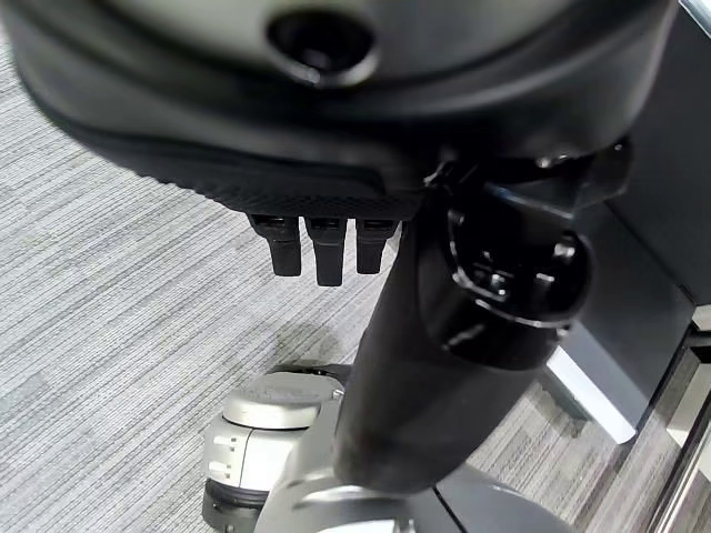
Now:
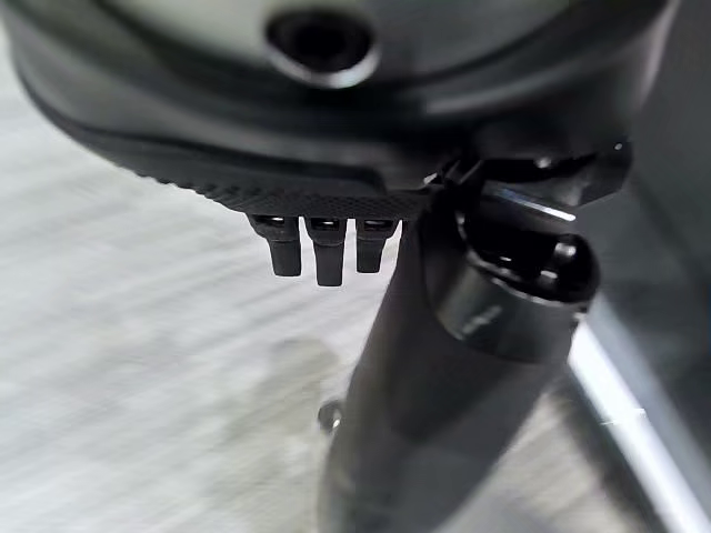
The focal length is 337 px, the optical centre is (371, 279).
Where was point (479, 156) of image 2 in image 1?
on the gripper
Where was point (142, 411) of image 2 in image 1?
[66, 463]
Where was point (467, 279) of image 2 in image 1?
moved
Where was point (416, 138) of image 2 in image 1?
on the gripper
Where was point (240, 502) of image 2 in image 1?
[200, 512]
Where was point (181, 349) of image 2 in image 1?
[86, 389]
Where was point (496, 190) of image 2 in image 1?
on the gripper
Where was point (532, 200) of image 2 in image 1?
on the gripper
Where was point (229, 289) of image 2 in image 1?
[119, 313]
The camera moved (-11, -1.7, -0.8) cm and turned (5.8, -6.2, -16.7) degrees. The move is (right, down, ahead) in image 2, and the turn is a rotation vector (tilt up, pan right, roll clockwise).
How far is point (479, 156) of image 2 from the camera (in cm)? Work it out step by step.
Same point in image 1: it moves with the camera, so can't triangulate
Estimated depth ≈ 6.2 cm
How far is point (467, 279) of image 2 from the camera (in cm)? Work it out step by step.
Same point in image 1: it moved, so can't triangulate
Estimated depth ≈ 7.5 cm
